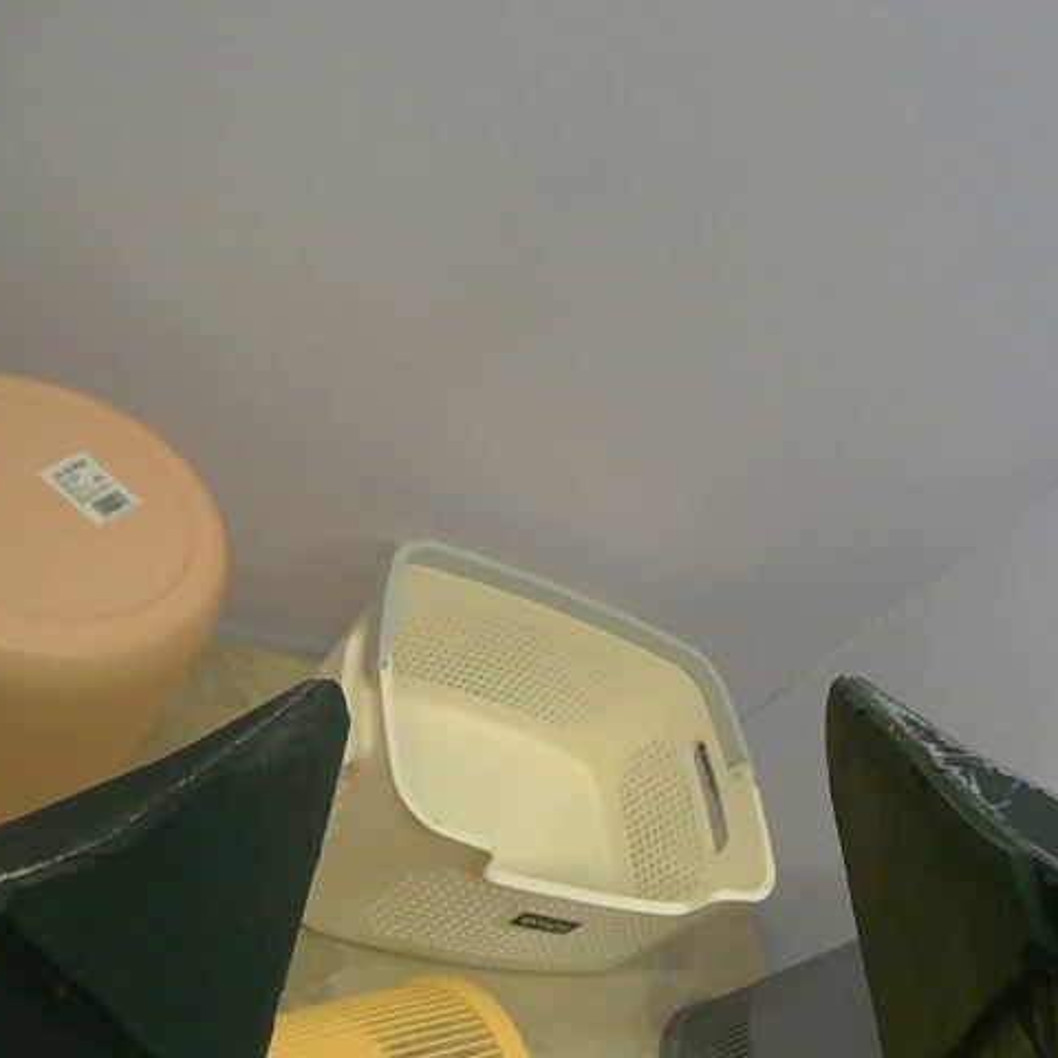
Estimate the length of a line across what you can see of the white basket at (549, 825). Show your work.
Actual size: about 32.2 cm
Opposite edges: (533, 968), (564, 590)
Size in the image = sqrt((564 - 533)^2 + (968 - 590)^2) = 379 px
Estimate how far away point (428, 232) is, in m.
0.616
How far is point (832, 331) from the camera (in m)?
0.761
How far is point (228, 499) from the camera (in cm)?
73.8
